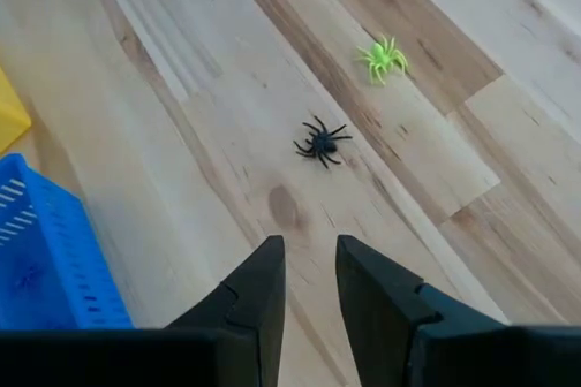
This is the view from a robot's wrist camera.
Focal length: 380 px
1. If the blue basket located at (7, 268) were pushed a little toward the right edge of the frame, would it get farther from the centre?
no
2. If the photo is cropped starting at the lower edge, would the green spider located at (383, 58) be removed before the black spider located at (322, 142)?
no
